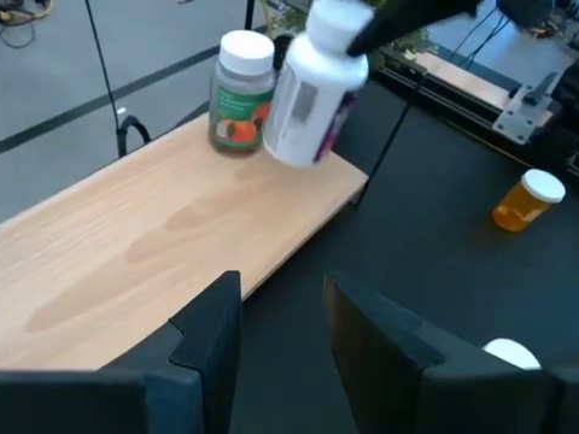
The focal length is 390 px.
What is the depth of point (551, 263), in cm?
46.1
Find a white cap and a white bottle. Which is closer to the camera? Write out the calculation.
White cap: pixel (247, 48), depth ≈ 35.6 cm
White bottle: pixel (322, 78), depth ≈ 29.0 cm
Depths: 29.0 < 35.6
Closer: white bottle
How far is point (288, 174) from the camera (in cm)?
42.4
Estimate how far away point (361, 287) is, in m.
0.09
